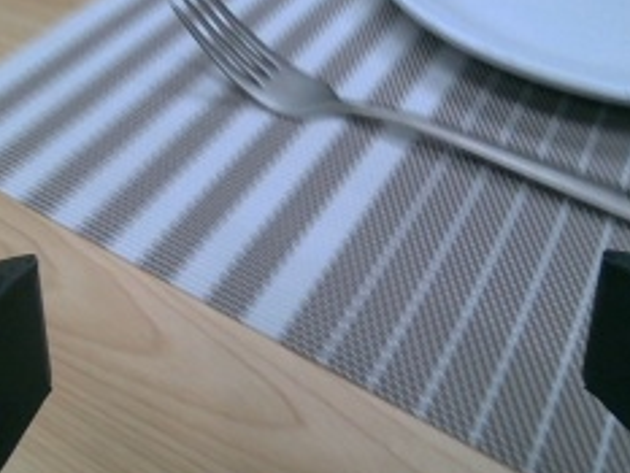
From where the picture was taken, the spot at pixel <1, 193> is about 17 cm away.
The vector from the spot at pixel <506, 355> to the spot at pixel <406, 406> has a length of 3 cm.
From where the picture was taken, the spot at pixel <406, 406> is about 14 cm away.
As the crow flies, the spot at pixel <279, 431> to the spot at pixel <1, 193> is 11 cm.
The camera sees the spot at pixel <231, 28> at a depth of 22 cm.
